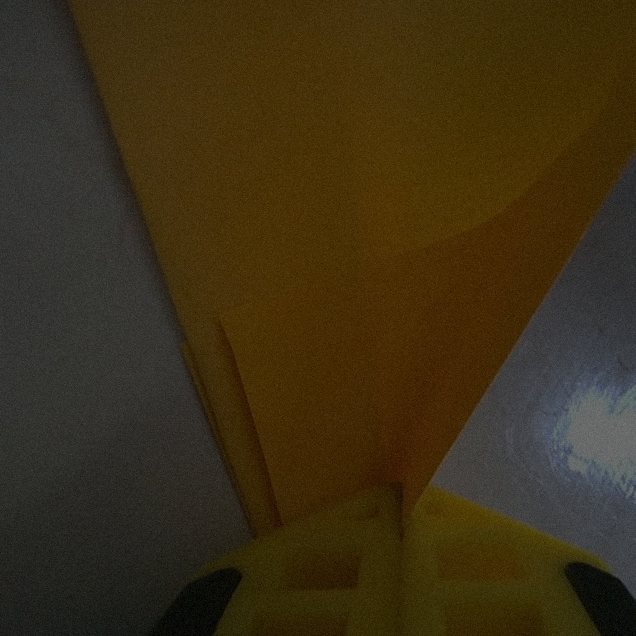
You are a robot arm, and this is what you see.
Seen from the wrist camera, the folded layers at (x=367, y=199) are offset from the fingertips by 0.7 cm to the left.
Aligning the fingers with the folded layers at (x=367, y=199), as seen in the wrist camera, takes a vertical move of 5.0 cm up.
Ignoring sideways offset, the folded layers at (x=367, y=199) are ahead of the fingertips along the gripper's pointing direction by 2.6 cm.
